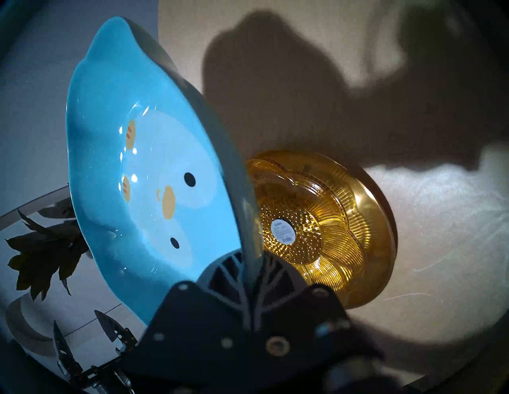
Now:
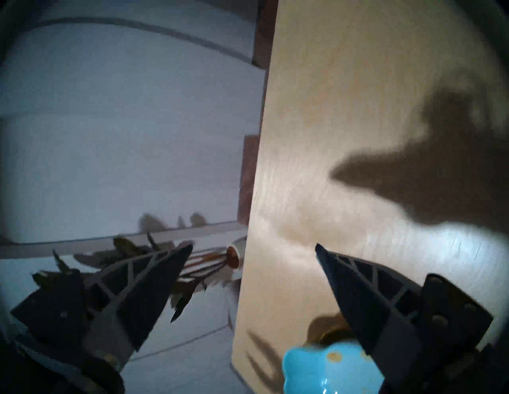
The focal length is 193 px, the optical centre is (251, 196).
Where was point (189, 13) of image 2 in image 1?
out of view
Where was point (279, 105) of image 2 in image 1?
out of view
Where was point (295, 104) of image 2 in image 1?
out of view
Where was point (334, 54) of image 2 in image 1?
out of view
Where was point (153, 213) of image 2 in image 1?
hidden
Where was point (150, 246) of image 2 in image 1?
hidden
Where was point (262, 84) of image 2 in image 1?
out of view
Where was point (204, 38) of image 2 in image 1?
out of view
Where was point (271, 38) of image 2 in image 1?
out of view
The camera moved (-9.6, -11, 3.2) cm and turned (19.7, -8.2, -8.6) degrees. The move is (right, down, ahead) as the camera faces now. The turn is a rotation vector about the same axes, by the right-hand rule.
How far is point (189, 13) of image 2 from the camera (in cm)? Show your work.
Same point in image 1: out of view, so can't triangulate
Depth by eye ≈ 115.0 cm
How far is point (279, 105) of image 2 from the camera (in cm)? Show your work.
Same point in image 1: out of view, so can't triangulate
Depth by eye ≈ 31.3 cm
